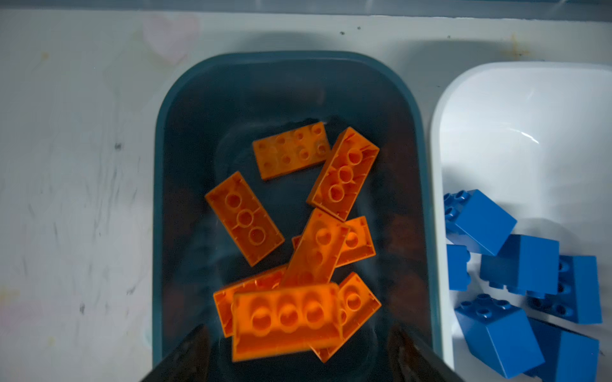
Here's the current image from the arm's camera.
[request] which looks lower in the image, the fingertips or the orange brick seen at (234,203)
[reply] In the image, the fingertips appear lower than the orange brick seen at (234,203).
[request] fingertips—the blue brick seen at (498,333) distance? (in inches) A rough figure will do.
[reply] The gap is 7 inches.
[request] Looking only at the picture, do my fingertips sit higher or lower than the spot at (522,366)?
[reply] In the picture, the fingertips appear higher than the spot at (522,366).
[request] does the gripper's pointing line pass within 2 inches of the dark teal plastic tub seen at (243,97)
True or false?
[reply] False.
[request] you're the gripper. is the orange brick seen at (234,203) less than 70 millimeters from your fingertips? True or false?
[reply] False.
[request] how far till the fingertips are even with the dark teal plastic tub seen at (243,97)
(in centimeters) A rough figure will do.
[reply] 12 centimeters.
